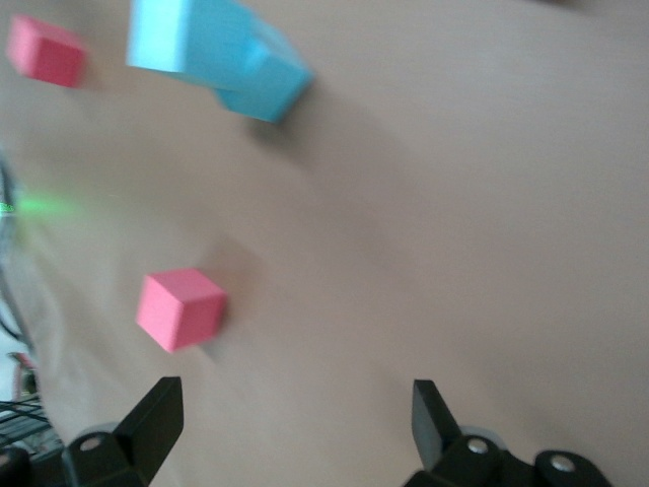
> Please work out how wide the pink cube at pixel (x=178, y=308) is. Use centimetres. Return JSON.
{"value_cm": 8.3}
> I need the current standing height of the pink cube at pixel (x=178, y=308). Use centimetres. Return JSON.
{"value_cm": 6.4}
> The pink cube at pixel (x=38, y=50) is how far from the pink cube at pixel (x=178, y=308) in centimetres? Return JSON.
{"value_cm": 42.3}
